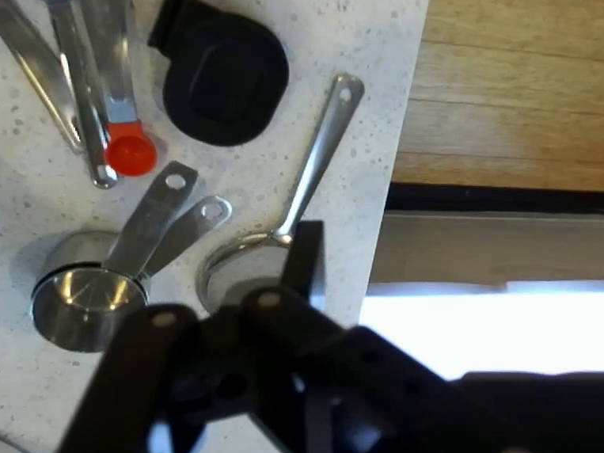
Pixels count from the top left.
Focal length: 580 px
Distance, the measuring cup at (87, 308) to the black lid at (226, 79)?

14.1 cm.

